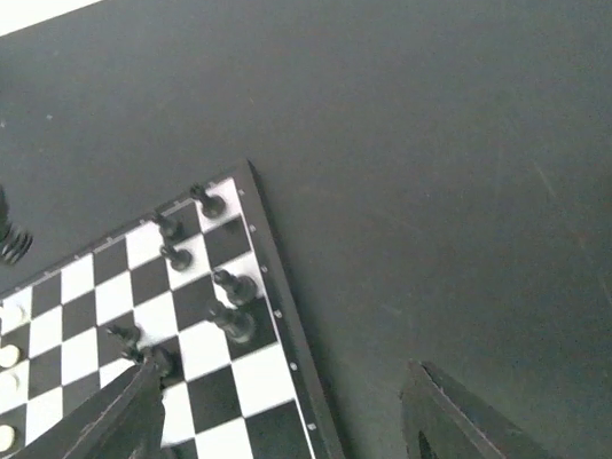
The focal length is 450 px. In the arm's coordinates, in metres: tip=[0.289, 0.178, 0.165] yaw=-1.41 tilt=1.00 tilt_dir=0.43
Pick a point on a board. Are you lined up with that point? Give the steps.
Board: pixel (248, 429)
Going straight down, the gripper lands at: (401, 437)
Offset right in the image ~ -0.077 m
Offset up in the image ~ 0.004 m
Image right, in the arm's axes = (cos(yaw), sin(yaw)) = (cos(-1.41), sin(-1.41)) = (0.160, -0.987)
Image up, in the arm's axes = (-sin(yaw), cos(yaw)) = (0.987, 0.160)
Move = offset right * image right + offset up * image up = -0.077 * (0.160, -0.987) + 0.004 * (0.987, 0.160) = (-0.008, 0.077) m
Goal = tip + move = (0.289, 0.178) + (-0.008, 0.077) = (0.281, 0.255) m
Distance to move = sqrt((-0.008)**2 + 0.077**2) = 0.077 m
Lined up (within 0.02 m)? 0.077 >= 0.02, so no
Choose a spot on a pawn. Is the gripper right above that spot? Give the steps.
Pawn: pixel (212, 204)
Going straight down, the gripper lands at: (401, 437)
Offset right in the image ~ -0.103 m
Offset up in the image ~ 0.146 m
Image right, in the arm's axes = (cos(yaw), sin(yaw)) = (cos(-1.41), sin(-1.41)) = (0.160, -0.987)
Image up, in the arm's axes = (-sin(yaw), cos(yaw)) = (0.987, 0.160)
Move = offset right * image right + offset up * image up = -0.103 * (0.160, -0.987) + 0.146 * (0.987, 0.160) = (0.128, 0.125) m
Goal = tip + move = (0.289, 0.178) + (0.128, 0.125) = (0.417, 0.303) m
Distance to move = sqrt(0.128**2 + 0.125**2) = 0.179 m
Lined up (within 0.02 m)? 0.179 >= 0.02, so no
